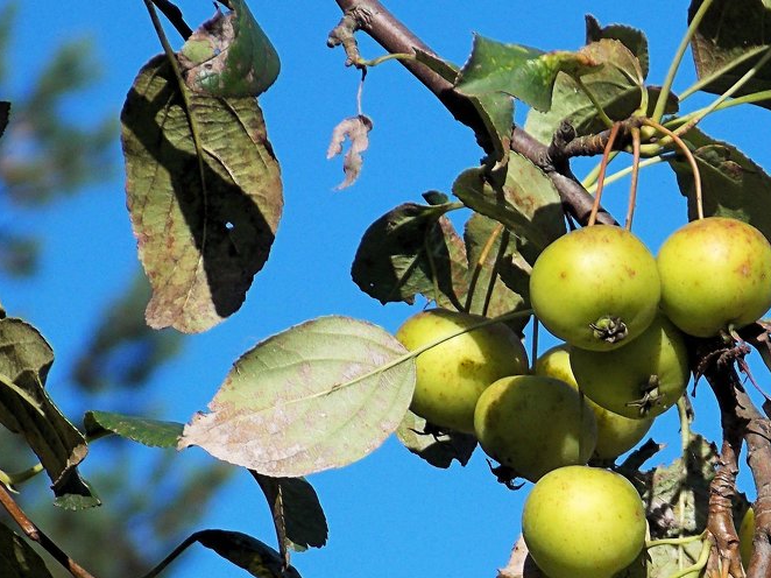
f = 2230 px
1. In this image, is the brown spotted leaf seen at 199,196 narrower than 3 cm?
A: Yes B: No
B: No
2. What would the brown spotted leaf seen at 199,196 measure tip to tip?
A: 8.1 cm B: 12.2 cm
A: 8.1 cm
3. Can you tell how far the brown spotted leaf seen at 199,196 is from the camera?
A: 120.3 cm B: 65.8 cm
B: 65.8 cm
